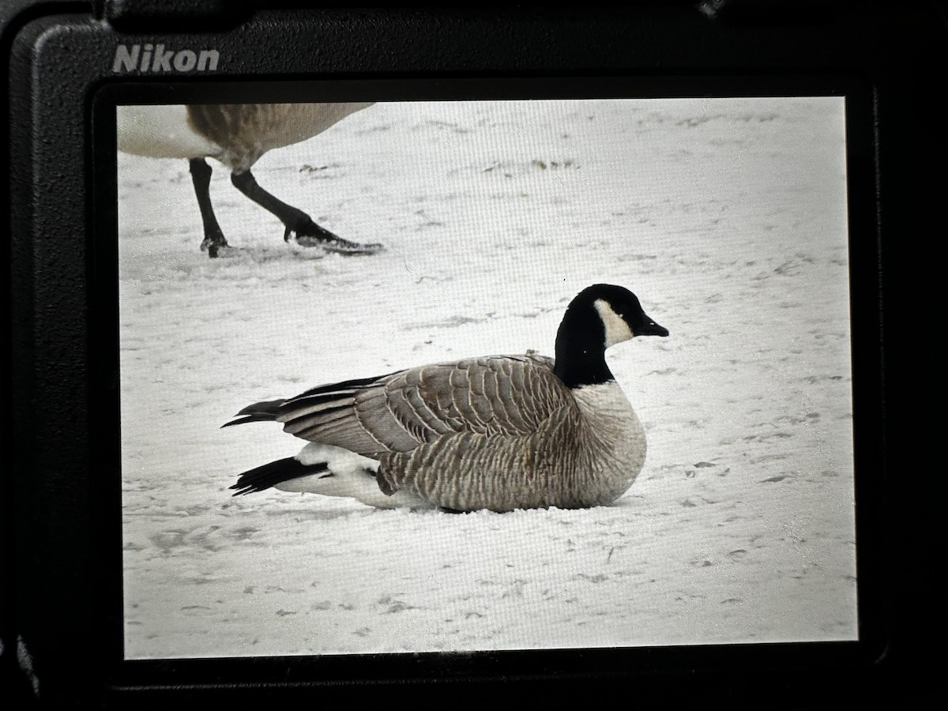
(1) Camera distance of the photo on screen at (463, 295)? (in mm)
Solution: 75 millimetres
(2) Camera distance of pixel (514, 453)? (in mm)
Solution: 75 millimetres
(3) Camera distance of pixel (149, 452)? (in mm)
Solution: 75 millimetres
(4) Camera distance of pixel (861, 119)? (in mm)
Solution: 77 millimetres
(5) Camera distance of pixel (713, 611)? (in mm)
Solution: 76 millimetres
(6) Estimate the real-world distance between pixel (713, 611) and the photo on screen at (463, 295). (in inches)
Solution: 1.4 inches
